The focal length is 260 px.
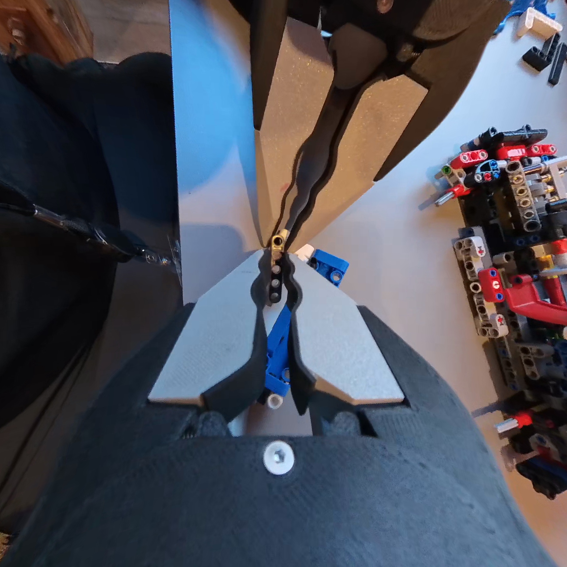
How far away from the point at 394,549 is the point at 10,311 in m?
0.201

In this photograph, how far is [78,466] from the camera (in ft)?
0.168

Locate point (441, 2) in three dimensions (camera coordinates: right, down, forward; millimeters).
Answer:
(56, -101, 92)

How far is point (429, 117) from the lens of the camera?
4.49 inches

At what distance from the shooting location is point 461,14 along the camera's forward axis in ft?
0.308

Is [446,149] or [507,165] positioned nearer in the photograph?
[507,165]

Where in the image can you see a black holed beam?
[275, 283]

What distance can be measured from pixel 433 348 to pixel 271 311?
0.118 metres

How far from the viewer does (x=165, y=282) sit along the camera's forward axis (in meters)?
0.234

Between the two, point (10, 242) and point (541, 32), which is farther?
point (541, 32)

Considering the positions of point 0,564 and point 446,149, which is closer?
point 0,564

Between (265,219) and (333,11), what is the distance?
8.8cm

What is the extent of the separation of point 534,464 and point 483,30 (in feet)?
0.789

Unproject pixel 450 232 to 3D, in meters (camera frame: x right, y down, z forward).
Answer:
(0.127, -0.039, 0.200)

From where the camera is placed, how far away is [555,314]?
16.0cm

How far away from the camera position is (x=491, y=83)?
0.749ft

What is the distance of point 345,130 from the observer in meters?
0.118

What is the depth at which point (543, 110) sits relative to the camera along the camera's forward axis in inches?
9.31
